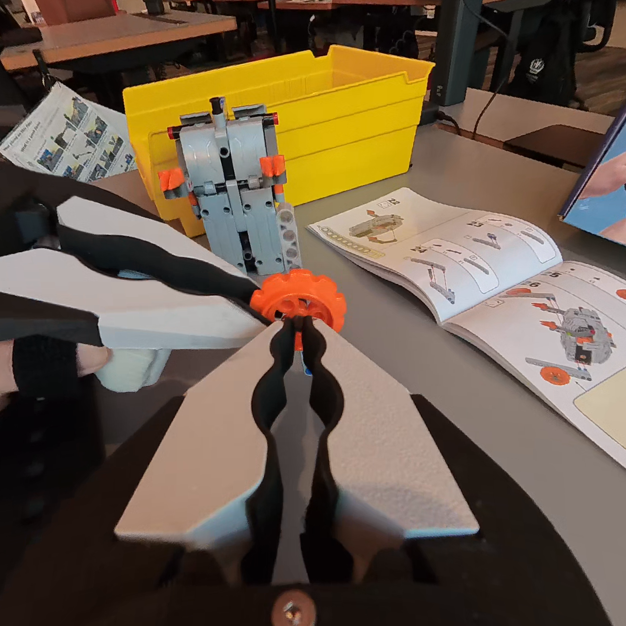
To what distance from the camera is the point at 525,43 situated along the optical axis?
2297mm

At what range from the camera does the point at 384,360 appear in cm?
24.1

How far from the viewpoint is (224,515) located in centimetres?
6.2

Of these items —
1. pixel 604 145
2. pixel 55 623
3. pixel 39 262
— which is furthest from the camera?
pixel 604 145

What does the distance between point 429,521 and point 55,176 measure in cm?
20.1

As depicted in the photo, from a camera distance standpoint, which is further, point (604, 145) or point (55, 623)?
point (604, 145)

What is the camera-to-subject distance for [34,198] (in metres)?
0.158

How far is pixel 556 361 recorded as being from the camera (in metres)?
0.219

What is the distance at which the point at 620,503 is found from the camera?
16.4 centimetres

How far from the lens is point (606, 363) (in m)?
0.219

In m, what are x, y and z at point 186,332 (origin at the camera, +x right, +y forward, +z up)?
(-0.046, 0.134, -0.009)

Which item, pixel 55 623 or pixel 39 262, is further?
pixel 39 262

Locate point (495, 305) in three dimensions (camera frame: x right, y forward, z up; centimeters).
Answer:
(12.3, 26.0, 0.1)

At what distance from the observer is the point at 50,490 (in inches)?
6.57

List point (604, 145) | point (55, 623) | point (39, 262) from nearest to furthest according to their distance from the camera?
point (55, 623), point (39, 262), point (604, 145)

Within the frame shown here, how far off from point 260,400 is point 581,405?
0.624 feet

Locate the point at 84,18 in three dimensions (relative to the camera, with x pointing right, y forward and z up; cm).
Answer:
(-120.5, 212.3, 150.6)

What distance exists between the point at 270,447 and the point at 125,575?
0.111 feet

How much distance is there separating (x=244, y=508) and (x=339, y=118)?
1.268ft

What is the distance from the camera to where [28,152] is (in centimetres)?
119.7

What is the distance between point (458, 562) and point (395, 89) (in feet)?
1.381

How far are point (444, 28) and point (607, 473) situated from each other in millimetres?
645
